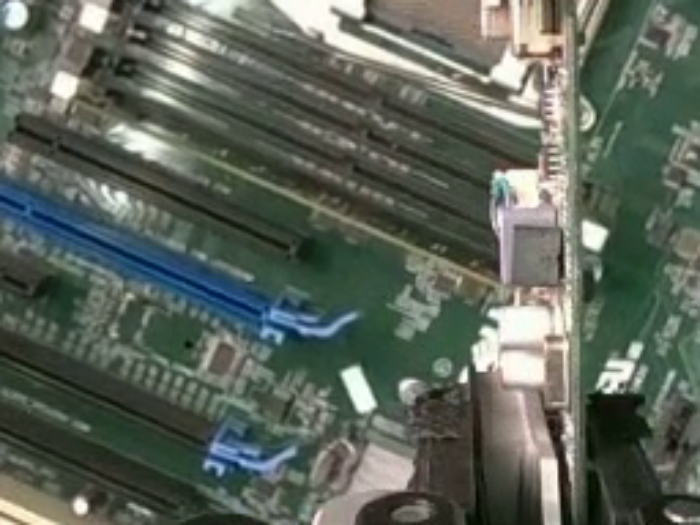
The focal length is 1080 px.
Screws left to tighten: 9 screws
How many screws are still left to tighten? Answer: 9 screws
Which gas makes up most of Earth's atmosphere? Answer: Nitrogen
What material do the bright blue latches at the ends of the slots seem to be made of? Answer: They seem to be made of plastic.
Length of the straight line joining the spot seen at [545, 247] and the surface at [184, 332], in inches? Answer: 7.6
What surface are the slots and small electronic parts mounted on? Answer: A green circuit board
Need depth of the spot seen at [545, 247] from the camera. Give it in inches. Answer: 5.8
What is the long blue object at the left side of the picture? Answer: It is an expansion card slot on a circuit board.
